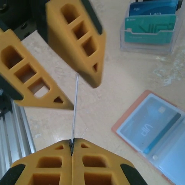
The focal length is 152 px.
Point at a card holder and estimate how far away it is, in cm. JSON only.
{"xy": [150, 133], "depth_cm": 25.0}
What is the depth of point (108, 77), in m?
0.342
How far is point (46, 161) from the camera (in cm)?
7.2
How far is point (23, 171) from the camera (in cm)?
5.8
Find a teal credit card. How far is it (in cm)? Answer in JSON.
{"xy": [150, 29], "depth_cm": 31.0}
